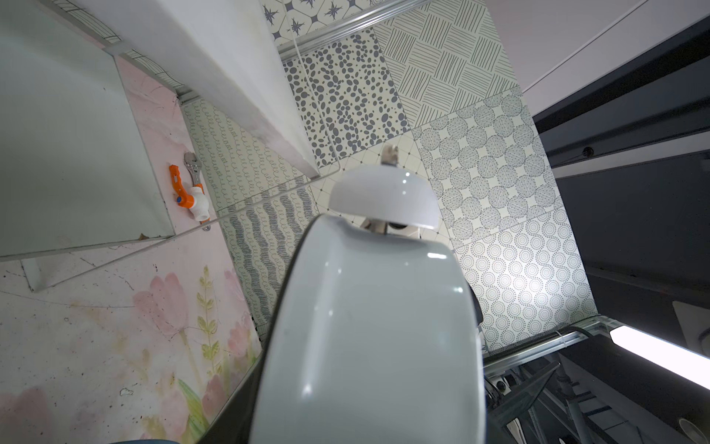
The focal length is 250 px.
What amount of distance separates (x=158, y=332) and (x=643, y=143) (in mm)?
2378

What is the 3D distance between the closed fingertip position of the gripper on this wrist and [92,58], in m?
0.355

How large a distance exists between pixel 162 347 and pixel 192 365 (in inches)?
2.78

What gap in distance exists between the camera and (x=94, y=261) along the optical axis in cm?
34.1

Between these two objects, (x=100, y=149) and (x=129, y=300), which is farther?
(x=129, y=300)

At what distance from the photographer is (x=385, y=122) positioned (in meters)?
0.744

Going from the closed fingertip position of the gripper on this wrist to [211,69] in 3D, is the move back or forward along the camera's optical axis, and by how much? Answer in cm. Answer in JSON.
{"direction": "back", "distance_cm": 2.8}

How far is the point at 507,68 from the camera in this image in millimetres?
731

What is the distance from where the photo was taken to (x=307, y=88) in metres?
0.757

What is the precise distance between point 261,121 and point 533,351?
0.931 metres

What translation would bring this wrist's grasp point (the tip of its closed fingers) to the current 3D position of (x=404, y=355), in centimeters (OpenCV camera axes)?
(1.2, -2.2, -4.1)

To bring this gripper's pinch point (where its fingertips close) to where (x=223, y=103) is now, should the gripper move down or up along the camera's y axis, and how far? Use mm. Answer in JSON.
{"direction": "up", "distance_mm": 85}

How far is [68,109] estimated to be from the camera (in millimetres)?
205

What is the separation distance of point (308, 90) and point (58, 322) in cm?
70.0

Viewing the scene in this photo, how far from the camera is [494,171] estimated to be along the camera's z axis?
729 mm

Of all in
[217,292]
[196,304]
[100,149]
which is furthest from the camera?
[217,292]

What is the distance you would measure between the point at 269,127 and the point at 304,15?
2.397 feet

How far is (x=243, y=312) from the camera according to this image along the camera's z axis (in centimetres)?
64.8

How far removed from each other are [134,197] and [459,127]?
75.9 centimetres

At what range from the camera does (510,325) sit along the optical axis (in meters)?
0.742

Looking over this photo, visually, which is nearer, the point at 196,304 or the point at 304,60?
the point at 196,304

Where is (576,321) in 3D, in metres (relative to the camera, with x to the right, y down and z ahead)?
(0.674, 0.294, 0.738)

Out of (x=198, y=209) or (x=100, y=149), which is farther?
(x=198, y=209)

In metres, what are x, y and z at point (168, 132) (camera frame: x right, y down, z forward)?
(-0.440, -0.190, 0.602)

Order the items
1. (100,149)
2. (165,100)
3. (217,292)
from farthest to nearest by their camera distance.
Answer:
(165,100) → (217,292) → (100,149)

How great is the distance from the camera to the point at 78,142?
203 mm

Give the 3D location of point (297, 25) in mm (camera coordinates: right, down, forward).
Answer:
(-146, -491, 687)
